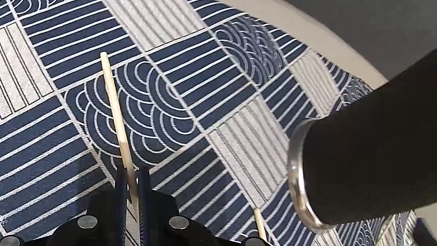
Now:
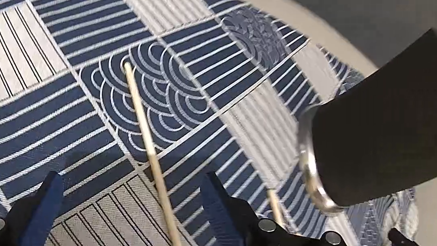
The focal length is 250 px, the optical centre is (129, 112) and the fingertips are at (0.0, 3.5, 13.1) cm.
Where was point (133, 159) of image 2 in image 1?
[114, 182]
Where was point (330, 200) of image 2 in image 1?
[316, 217]
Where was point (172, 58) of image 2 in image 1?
[159, 77]
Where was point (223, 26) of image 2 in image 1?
[216, 38]
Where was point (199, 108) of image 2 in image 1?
[184, 129]
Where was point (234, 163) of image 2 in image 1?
[217, 184]
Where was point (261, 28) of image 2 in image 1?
[258, 39]
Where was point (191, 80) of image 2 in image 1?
[177, 99]
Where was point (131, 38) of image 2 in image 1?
[118, 57]
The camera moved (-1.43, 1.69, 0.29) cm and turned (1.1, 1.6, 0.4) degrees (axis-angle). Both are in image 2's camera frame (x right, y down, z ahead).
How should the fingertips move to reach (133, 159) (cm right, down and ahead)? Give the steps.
Match in image 1: (114, 182)
Lens distortion: small
Corrected for the turn = (114, 182) rotated by (-1.1, -1.6, -0.4) degrees = (107, 187)
Disparity in y = 187 - 159 = 28 px
Pixels from centre = 187 - 112 = 75 px
Depth = (focal length × move down - pixels from centre × move ahead) / disparity = (250 × 1.69 - 75 × 0.29) / 28 = (422.5 - 21.75) / 28 = 400.75 / 28 = 14.3 cm
Right of the camera = (x - centre x) × depth / focal length = (133 - 129) × 14.3 / 250 = 0.2 cm
Down from the camera = (y - centre y) × depth / focal length = (159 - 112) × 14.3 / 250 = 2.7 cm
From the fingertips = (right, down, depth) - fingertips = (0.2, 2.7, 14.3) - (0.0, 3.5, 13.1) = (0.2, -0.8, 1.2) cm
If I closed now, would that point be between the fingertips? maybe
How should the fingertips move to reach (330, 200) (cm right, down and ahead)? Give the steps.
Match in image 1: (316, 217)
Lens distortion: too large to triangulate
Depth by eye ≈ 15.4 cm
Right of the camera ≈ 17.4 cm
Down from the camera ≈ 7.6 cm
From the fingertips = (right, down, depth) - fingertips = (17.4, 7.6, 15.4) - (0.0, 3.5, 13.1) = (17.4, 4.1, 2.3) cm
If I closed now, would that point be between the fingertips? no
